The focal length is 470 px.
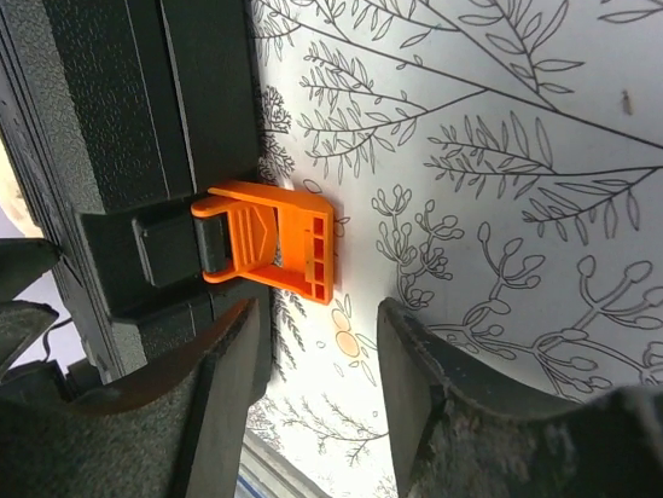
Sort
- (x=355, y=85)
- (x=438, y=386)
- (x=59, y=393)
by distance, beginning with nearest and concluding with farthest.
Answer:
(x=438, y=386) → (x=355, y=85) → (x=59, y=393)

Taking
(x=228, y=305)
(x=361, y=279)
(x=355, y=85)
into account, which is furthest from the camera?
(x=228, y=305)

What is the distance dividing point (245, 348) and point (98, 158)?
0.218 feet

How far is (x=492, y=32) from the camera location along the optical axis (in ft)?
0.31

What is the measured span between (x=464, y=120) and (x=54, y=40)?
10.0 cm

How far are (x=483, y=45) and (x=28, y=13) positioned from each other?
0.11m

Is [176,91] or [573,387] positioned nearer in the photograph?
[573,387]

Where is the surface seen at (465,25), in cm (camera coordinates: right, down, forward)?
(2.8, -4.6, 9.7)

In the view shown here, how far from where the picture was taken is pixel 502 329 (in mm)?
119

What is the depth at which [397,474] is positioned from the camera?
110mm

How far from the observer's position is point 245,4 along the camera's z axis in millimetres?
150

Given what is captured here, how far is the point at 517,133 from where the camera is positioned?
97 millimetres

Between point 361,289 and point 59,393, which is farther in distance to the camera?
point 59,393

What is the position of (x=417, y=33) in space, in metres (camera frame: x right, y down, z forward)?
(0.019, -0.049, 0.107)

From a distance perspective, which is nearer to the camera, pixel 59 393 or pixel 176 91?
pixel 176 91

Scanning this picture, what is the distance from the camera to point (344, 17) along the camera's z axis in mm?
121

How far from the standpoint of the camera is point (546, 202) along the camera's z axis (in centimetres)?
9.8

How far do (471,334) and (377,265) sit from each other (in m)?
0.04

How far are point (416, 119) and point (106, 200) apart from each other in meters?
0.09

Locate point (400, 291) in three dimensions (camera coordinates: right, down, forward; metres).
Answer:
(0.021, 0.013, 0.144)

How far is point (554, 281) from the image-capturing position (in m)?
0.10

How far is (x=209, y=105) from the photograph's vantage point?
145 millimetres

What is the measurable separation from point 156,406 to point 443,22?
0.304ft
